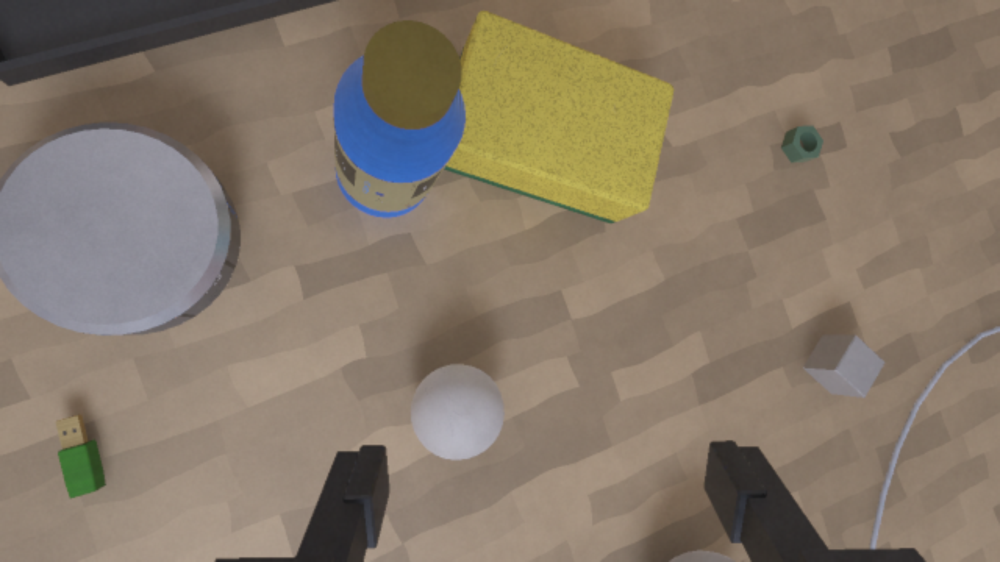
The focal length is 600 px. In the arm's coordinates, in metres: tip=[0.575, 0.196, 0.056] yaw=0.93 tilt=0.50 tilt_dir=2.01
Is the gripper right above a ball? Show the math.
Ball: at (457, 412)
Where the gripper would land: (450, 404)
Error right in the image ≈ 0.002 m
Error up in the image ≈ -0.003 m
Image right, in the arm's axes = (cos(yaw), sin(yaw)) = (cos(0.93), sin(0.93)) = (0.598, 0.802)
Image up, in the arm's axes = (-sin(yaw), cos(yaw)) = (-0.802, 0.598)
Move = error right * image right + error up * image up = 0.002 * (0.598, 0.802) + (-0.003) * (-0.802, 0.598) = (0.004, 0.000) m
Target = tip + move = (0.575, 0.196) + (0.004, 0.000) = (0.579, 0.196) m
Length of the move = sqrt(0.004^2 + 0.000^2) = 0.004 m
Lined up (within 0.02 m)? 0.004 < 0.02, so yes
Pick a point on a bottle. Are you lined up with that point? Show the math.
Bottle: at (397, 117)
Where the gripper would land: (450, 404)
Error right in the image ≈ -0.030 m
Error up in the image ≈ 0.096 m
Image right, in the arm's axes = (cos(yaw), sin(yaw)) = (cos(0.93), sin(0.93)) = (0.598, 0.802)
Image up, in the arm's axes = (-sin(yaw), cos(yaw)) = (-0.802, 0.598)
Move = error right * image right + error up * image up = -0.030 * (0.598, 0.802) + 0.096 * (-0.802, 0.598) = (-0.095, 0.033) m
Target = tip + move = (0.575, 0.196) + (-0.095, 0.033) = (0.480, 0.229) m
Length of the move = sqrt((-0.095)^2 + 0.033^2) = 0.101 m
Lined up (within 0.02 m)? 0.101 >= 0.02, so no
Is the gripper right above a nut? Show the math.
Nut: at (808, 141)
Where the gripper would land: (450, 404)
Error right in the image ≈ 0.225 m
Error up in the image ≈ 0.144 m
Image right, in the arm's axes = (cos(yaw), sin(yaw)) = (cos(0.93), sin(0.93)) = (0.598, 0.802)
Image up, in the arm's axes = (-sin(yaw), cos(yaw)) = (-0.802, 0.598)
Move = error right * image right + error up * image up = 0.225 * (0.598, 0.802) + 0.144 * (-0.802, 0.598) = (0.019, 0.267) m
Target = tip + move = (0.575, 0.196) + (0.019, 0.267) = (0.594, 0.463) m
Length of the move = sqrt(0.019^2 + 0.267^2) = 0.268 m
Lined up (within 0.02 m)? 0.268 >= 0.02, so no
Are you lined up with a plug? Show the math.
Plug: at (78, 458)
Where the gripper would land: (450, 404)
Error right in the image ≈ -0.148 m
Error up in the image ≈ -0.019 m
Image right, in the arm's axes = (cos(yaw), sin(yaw)) = (cos(0.93), sin(0.93)) = (0.598, 0.802)
Image up, in the arm's axes = (-sin(yaw), cos(yaw)) = (-0.802, 0.598)
Move = error right * image right + error up * image up = -0.148 * (0.598, 0.802) + (-0.019) * (-0.802, 0.598) = (-0.073, -0.130) m
Target = tip + move = (0.575, 0.196) + (-0.073, -0.130) = (0.502, 0.066) m
Length of the move = sqrt((-0.073)^2 + (-0.130)^2) = 0.149 m
Lined up (within 0.02 m)? 0.149 >= 0.02, so no
